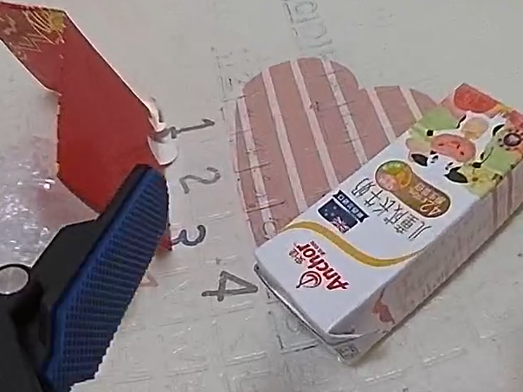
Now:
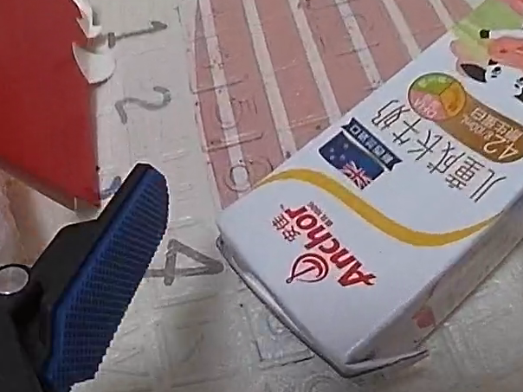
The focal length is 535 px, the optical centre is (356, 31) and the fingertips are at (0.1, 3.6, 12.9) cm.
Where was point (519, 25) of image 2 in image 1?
[454, 126]
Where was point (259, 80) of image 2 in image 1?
[282, 162]
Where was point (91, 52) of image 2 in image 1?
[159, 142]
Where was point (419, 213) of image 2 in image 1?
[377, 247]
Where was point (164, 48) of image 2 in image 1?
[213, 139]
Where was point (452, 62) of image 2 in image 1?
[406, 153]
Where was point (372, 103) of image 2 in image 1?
[355, 178]
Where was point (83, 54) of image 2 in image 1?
[154, 143]
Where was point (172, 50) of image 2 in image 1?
[219, 141]
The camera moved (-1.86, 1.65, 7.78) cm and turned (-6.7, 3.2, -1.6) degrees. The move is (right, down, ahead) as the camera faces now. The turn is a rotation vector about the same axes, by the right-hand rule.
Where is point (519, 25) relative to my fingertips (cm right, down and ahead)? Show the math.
Match in image 1: (454, 126)
Lens distortion: small
Without the rotation = (454, 126) rotated by (6.7, -3.2, 1.6) degrees = (420, 64)
Parallax in x = 420 - 519 = -99 px
Pixels from centre = 420 - 356 = 64 px
Depth = (focal length * move right - pixels from centre * move ahead) / parallax = (535 * (-1.86) - 64 * 7.78) / (-99) = (-995.1 - 497.92) / (-99) = -1493.02 / (-99) = 15.1 cm
Right of the camera: about 4.8 cm
Down from the camera: about -0.2 cm
From the fingertips = (right, down, depth) - fingertips = (4.8, -0.2, 15.1) - (0.1, 3.6, 12.9) = (4.7, -3.8, 2.2) cm
Would the fingertips close on that exact spot? no
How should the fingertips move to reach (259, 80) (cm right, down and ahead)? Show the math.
Match in image 1: (282, 162)
Lens distortion: too large to triangulate
Depth: about 18.4 cm
Right of the camera = (x - centre x) * depth / focal length = (259 - 356) * 18.4 / 535 = -3.3 cm
Down from the camera = (y - centre y) * depth / focal length = (80 - 31) * 18.4 / 535 = 1.7 cm
From the fingertips = (right, down, depth) - fingertips = (-3.3, 1.7, 18.4) - (0.1, 3.6, 12.9) = (-3.4, -1.9, 5.5) cm
Would the fingertips close on that exact spot? no
